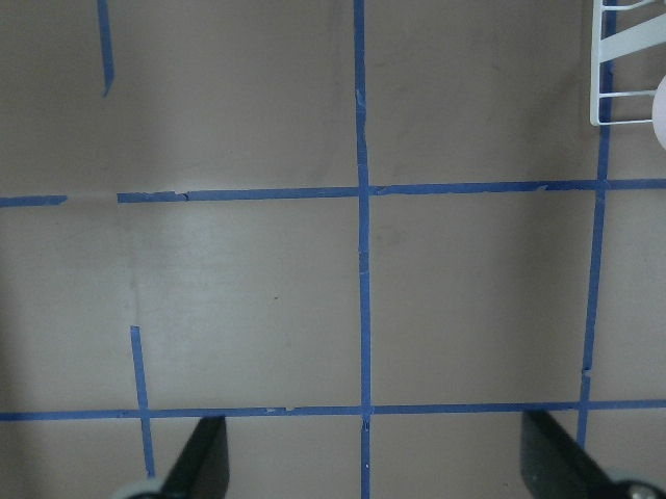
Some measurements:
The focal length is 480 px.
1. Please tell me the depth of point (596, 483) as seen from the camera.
approximately 10.9 cm
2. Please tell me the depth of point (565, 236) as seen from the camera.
approximately 49.4 cm
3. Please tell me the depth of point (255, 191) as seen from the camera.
approximately 48.9 cm
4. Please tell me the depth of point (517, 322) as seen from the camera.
approximately 51.2 cm
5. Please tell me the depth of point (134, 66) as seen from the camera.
approximately 46.7 cm
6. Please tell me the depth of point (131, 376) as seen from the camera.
approximately 52.9 cm
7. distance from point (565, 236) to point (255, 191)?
approximately 31.9 cm
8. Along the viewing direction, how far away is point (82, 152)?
approximately 48.3 cm
